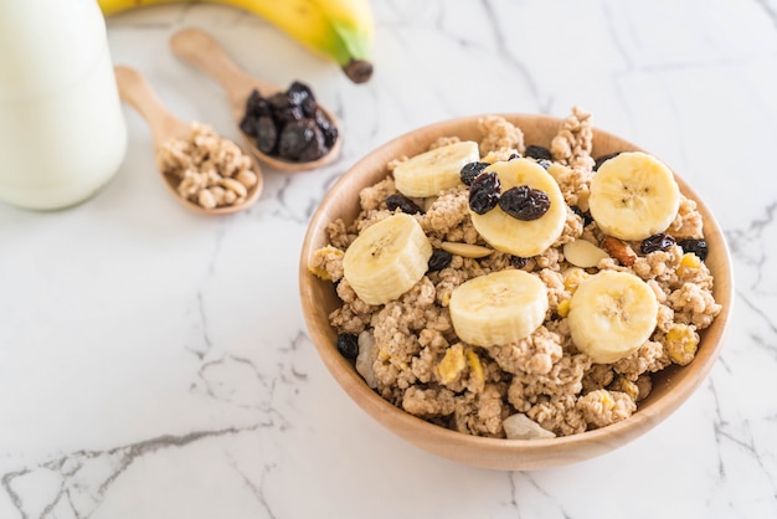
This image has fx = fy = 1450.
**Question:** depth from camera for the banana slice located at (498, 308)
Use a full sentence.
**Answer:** From where the picture was taken, the banana slice located at (498, 308) is about 46 cm away.

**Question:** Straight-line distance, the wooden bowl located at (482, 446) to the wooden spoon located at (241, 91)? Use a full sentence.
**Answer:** The straight-line distance between the wooden bowl located at (482, 446) and the wooden spoon located at (241, 91) is 22 cm.

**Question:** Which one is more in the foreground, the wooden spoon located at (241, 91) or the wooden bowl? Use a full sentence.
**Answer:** Weighing the wooden spoon located at (241, 91) against the wooden bowl for camera distance, the nearer is the wooden bowl.

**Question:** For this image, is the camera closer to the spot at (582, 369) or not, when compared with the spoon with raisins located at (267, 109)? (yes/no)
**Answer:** yes

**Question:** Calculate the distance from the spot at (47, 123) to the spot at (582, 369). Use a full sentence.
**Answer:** The Euclidean distance from the spot at (47, 123) to the spot at (582, 369) measures 21 cm.

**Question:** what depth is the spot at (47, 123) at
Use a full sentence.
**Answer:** The camera is separated from the spot at (47, 123) by 53 cm.

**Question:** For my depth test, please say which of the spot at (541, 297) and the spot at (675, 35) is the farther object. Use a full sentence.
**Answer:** In terms of distance to the camera, between the spot at (541, 297) and the spot at (675, 35) the larger belongs to the spot at (675, 35).

